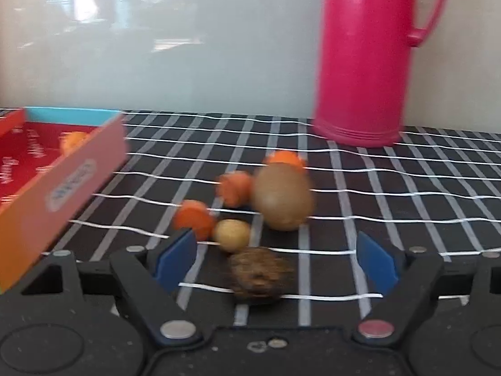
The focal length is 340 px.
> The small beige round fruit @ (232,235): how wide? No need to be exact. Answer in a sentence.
The physical width of the small beige round fruit @ (232,235) comes out to 0.03 m.
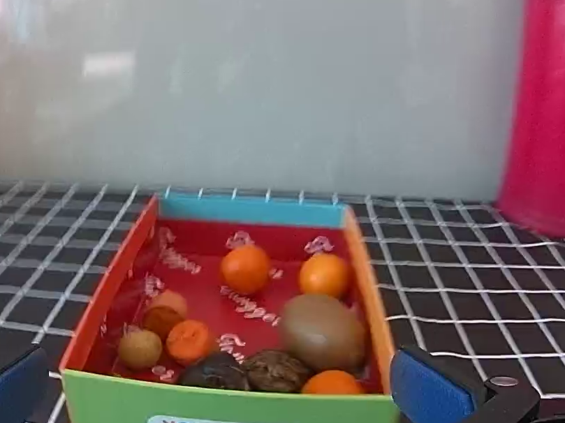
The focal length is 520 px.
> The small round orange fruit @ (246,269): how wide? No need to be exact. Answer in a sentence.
The physical width of the small round orange fruit @ (246,269) comes out to 0.04 m.
